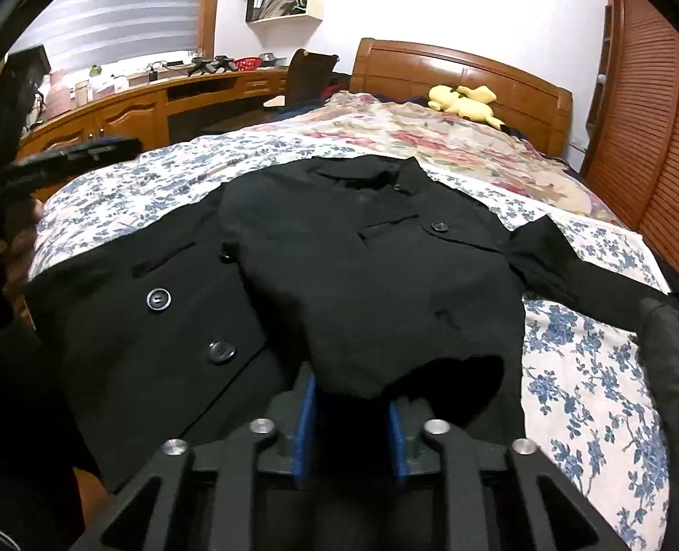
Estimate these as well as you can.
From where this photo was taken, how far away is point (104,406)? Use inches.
Roughly 5.1 inches
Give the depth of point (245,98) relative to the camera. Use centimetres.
Roughly 181.6 centimetres
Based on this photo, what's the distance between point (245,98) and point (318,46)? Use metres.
Roughly 0.766 metres
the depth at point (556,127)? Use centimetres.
Roughly 147.2 centimetres
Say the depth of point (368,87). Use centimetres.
Roughly 190.7 centimetres
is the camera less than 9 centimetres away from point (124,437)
No
